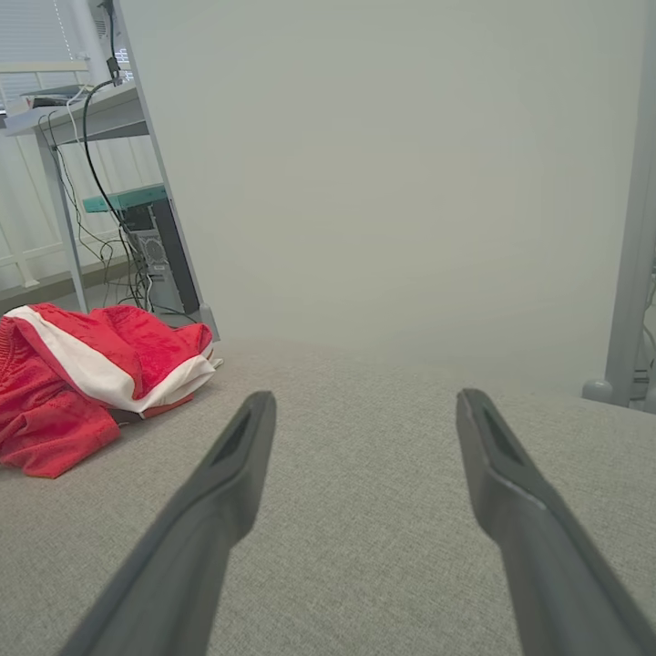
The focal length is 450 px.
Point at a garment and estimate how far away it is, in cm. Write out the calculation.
Position in the image: (59, 391)
Opposite edges: (20, 307), (101, 447)
Size in the image = sqrt((101 - 20)**2 + (447 - 307)**2) = 162 px
Actual size ~ 13.6 cm
Distance = focal length * actual size / size in the image = 450 * 13.6 / 162 = 37.8 cm
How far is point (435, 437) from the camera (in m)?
0.337
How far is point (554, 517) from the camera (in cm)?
7.3
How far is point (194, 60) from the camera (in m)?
0.864
